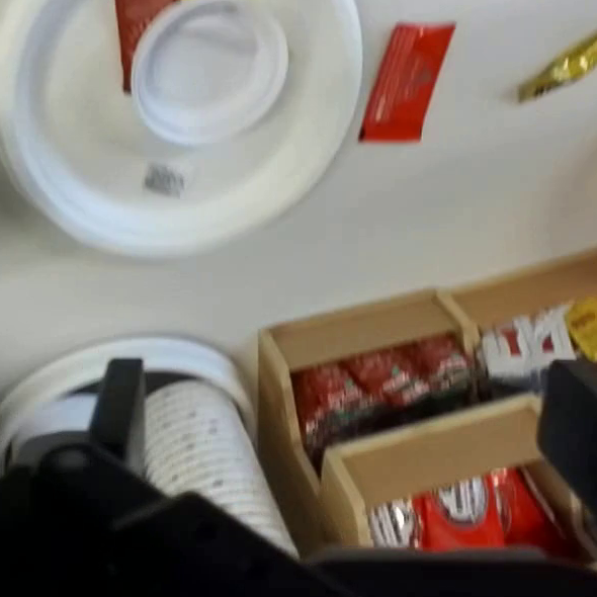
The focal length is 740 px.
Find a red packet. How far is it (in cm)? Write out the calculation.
Pixel: (419, 41)
Edge pixels: (387, 141), (424, 25)
Apparent size = √((424 - 387)² + (141 - 25)²) = 122 px
Real size ≈ 7.7 cm
Depth = focal length · real size / apparent size = 740 · 7.7 / 122 = 46.7 cm
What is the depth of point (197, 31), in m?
0.422
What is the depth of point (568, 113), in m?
0.543
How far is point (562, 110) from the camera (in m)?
0.540
